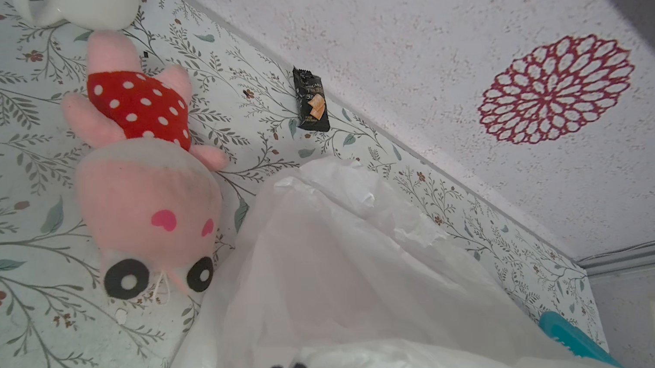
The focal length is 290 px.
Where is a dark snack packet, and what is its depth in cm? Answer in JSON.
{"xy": [313, 112], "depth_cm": 39.7}
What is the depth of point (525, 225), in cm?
63.7
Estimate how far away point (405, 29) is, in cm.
40.3
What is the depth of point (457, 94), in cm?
45.5
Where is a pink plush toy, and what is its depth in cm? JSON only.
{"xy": [145, 184], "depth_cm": 19.9}
